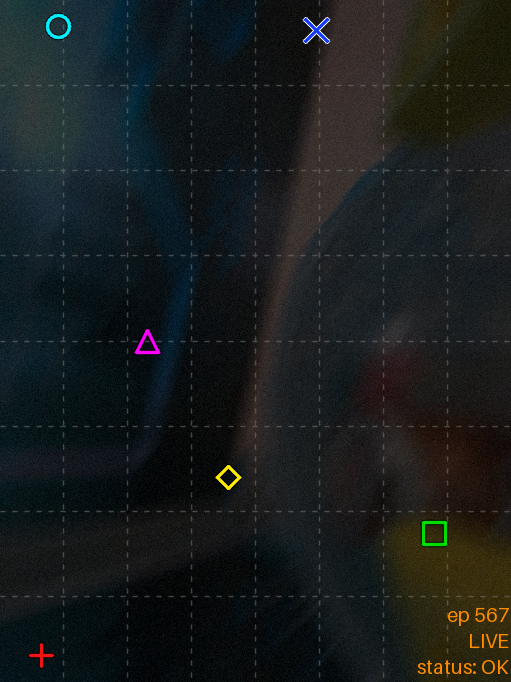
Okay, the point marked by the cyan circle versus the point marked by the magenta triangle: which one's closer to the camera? the point marked by the cyan circle
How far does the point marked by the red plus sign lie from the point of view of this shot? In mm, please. roughly 267 millimeters
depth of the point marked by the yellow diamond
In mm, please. roughly 546 millimeters
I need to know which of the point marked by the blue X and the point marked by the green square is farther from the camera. the point marked by the blue X
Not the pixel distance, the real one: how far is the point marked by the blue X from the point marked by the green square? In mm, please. roughly 690 millimeters
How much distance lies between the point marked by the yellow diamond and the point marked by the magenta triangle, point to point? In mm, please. roughly 231 millimeters
